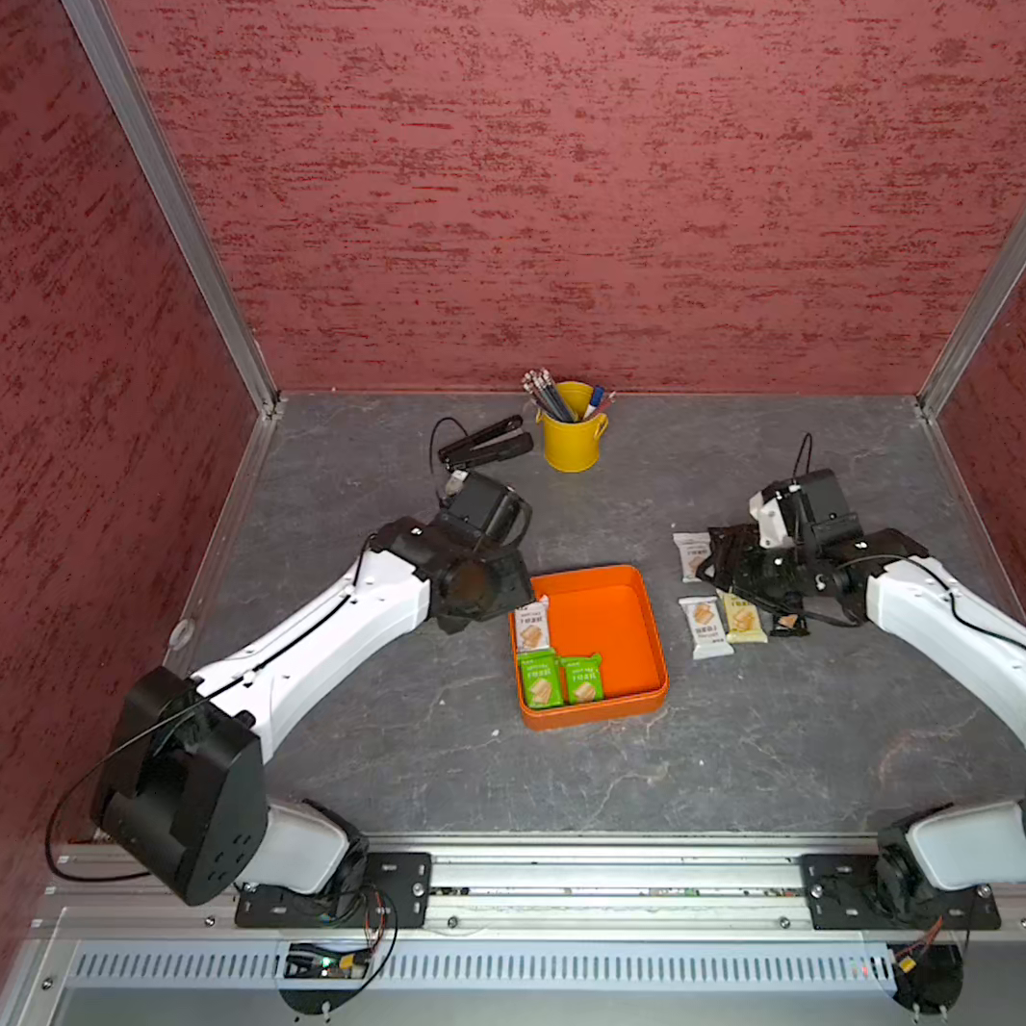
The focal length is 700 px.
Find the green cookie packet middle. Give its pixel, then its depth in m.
(584, 673), 0.898 m
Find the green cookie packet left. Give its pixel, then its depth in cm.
(541, 668), 88.3 cm
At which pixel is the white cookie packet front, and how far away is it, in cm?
(704, 622), 94.6 cm
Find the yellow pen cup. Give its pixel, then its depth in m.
(570, 446), 1.093 m
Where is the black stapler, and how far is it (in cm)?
(507, 437), 114.9 cm
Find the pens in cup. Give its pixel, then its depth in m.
(538, 382), 1.016 m
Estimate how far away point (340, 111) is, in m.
0.88
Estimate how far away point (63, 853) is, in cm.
78.0
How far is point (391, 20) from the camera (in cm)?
79.8
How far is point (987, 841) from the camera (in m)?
0.56
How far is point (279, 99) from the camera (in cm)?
87.5
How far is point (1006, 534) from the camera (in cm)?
107.4
